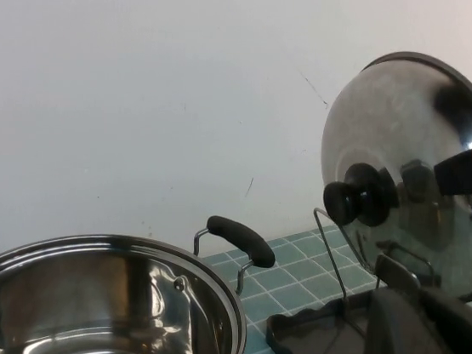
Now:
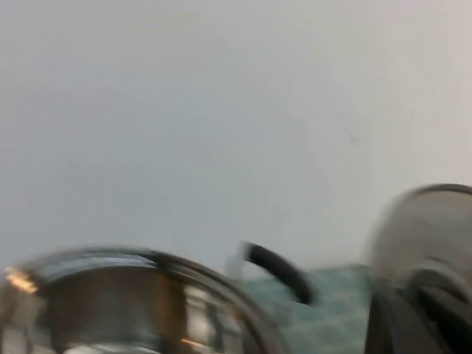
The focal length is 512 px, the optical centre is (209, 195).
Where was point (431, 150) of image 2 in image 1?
hidden
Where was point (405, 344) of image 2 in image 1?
on the gripper
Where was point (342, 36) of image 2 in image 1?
out of view
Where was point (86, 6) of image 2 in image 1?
out of view
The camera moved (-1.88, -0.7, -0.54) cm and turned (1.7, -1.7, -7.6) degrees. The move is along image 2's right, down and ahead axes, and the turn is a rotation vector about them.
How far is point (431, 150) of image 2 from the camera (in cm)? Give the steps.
In image 1: hidden, so can't triangulate
Estimated depth ≈ 76.8 cm
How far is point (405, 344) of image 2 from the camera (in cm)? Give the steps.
In image 1: it moves with the camera, so can't triangulate
Estimated depth ≈ 8.6 cm
